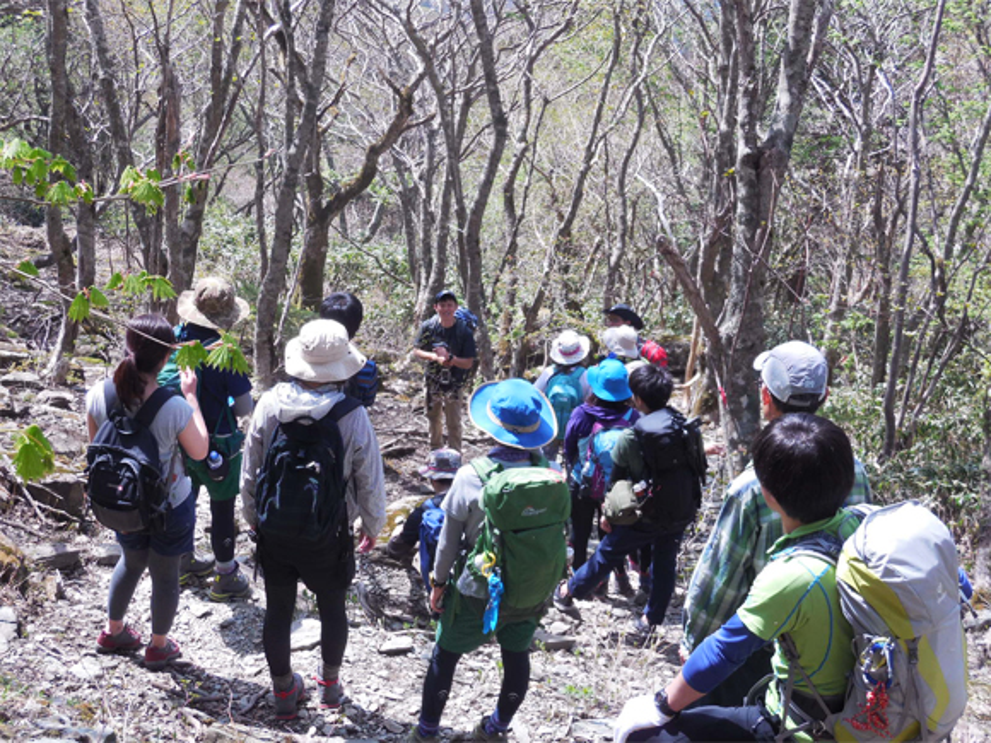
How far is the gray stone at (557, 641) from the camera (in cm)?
536.3
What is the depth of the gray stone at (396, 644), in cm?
489.8
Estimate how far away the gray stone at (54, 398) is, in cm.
832.8
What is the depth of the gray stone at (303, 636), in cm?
476.2
